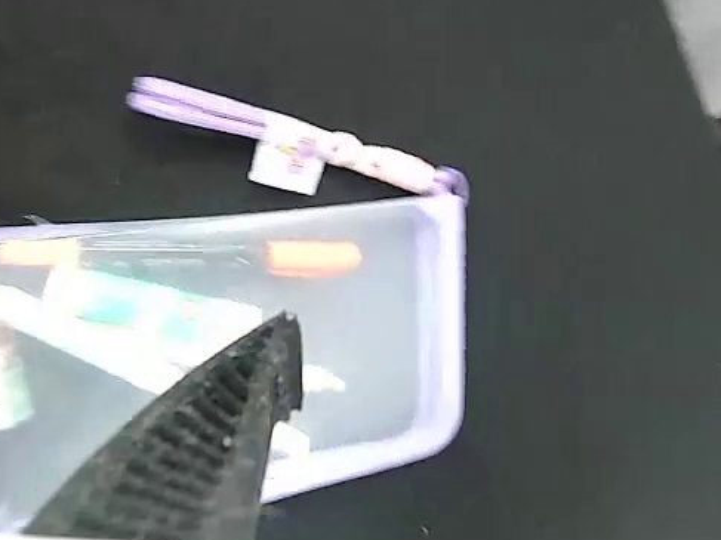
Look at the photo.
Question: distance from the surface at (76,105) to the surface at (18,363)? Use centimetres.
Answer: 10.6

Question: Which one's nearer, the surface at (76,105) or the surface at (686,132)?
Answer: surface at (76,105)

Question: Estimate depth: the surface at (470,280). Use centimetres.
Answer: 33.4

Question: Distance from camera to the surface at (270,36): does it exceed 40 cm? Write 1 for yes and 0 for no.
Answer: 0

